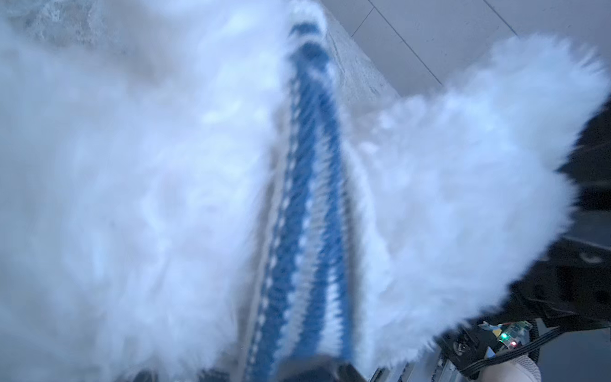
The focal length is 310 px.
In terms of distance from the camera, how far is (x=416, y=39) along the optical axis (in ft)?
2.247

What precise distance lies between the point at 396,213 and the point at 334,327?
35 mm

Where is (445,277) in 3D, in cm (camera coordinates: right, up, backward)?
(4.2, -2.6, -10.6)

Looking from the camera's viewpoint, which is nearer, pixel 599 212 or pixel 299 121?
pixel 299 121

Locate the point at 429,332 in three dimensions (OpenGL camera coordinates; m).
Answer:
(0.040, -0.045, -0.113)

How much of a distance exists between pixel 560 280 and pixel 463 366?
9.39 inches

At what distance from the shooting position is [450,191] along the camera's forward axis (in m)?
0.102

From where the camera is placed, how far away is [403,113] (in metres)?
0.105

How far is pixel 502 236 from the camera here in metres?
0.113

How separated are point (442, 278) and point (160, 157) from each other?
91 millimetres

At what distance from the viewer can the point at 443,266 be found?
0.104 meters

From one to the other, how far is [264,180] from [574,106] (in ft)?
0.361

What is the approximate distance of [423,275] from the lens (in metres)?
0.102

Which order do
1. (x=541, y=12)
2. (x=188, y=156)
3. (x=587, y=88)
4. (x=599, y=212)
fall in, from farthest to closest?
(x=541, y=12) > (x=599, y=212) > (x=587, y=88) > (x=188, y=156)

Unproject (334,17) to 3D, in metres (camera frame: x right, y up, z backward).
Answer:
(0.052, 0.345, -0.690)

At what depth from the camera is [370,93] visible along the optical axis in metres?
0.602

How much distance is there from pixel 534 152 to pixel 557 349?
542 mm

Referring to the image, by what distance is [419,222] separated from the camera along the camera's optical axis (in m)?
0.098

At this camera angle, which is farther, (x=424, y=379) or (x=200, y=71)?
(x=424, y=379)

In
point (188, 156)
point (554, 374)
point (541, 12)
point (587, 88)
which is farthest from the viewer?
point (541, 12)

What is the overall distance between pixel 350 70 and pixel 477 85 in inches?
20.47

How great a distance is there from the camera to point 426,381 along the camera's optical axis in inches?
13.82

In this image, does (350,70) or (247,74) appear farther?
(350,70)
